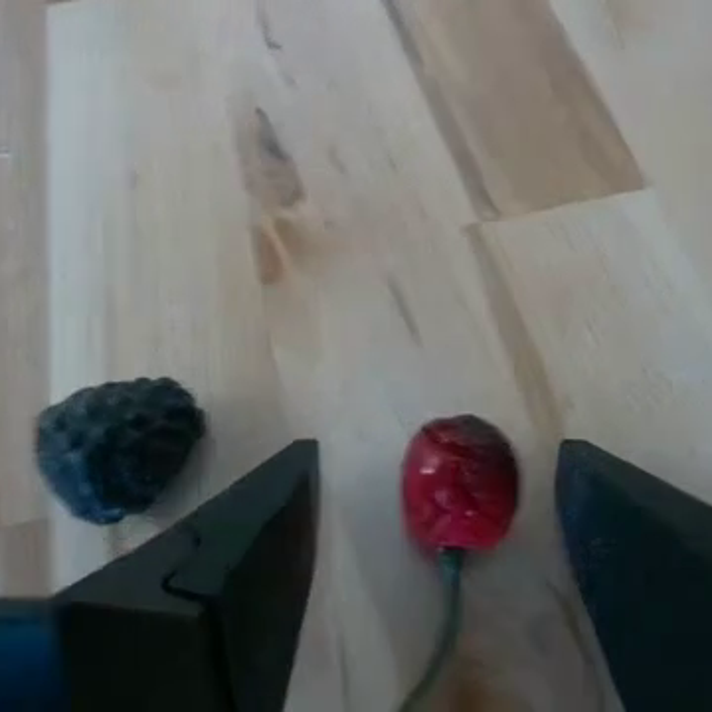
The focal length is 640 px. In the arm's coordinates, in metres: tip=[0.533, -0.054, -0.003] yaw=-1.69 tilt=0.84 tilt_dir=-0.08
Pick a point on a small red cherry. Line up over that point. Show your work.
Small red cherry: at (459, 481)
Where the gripper would land: (451, 473)
Offset right in the picture ≈ 0.001 m
Offset up in the picture ≈ -0.005 m
Picture right, in the arm's axes = (cos(yaw), sin(yaw)) = (cos(-1.69), sin(-1.69)) = (-0.119, -0.993)
Picture up, in the arm's axes = (-sin(yaw), cos(yaw)) = (0.993, -0.119)
Move = offset right × picture right + offset up × picture up = 0.001 × (-0.119, -0.993) + (-0.005) × (0.993, -0.119) = (-0.005, 0.000) m
New position = tip + move = (0.533, -0.054) + (-0.005, 0.000) = (0.528, -0.054) m
Length of the move = √((-0.005)² + 0.000²) = 0.005 m
Lined up already (within 0.02 m)? 0.005 < 0.02, so yes
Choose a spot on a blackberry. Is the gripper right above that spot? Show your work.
Blackberry: at (119, 445)
Where the gripper would land: (451, 473)
Offset right in the picture ≈ -0.053 m
Offset up in the picture ≈ 0.002 m
Picture right, in the arm's axes = (cos(yaw), sin(yaw)) = (cos(-1.69), sin(-1.69)) = (-0.119, -0.993)
Picture up, in the arm's axes = (-sin(yaw), cos(yaw)) = (0.993, -0.119)
Move = offset right × picture right + offset up × picture up = -0.053 × (-0.119, -0.993) + 0.002 × (0.993, -0.119) = (0.008, 0.052) m
New position = tip + move = (0.533, -0.054) + (0.008, 0.052) = (0.541, -0.002) m
Length of the move = √(0.008² + 0.052²) = 0.053 m
Lined up (within 0.02 m)? 0.053 ≥ 0.02, so no
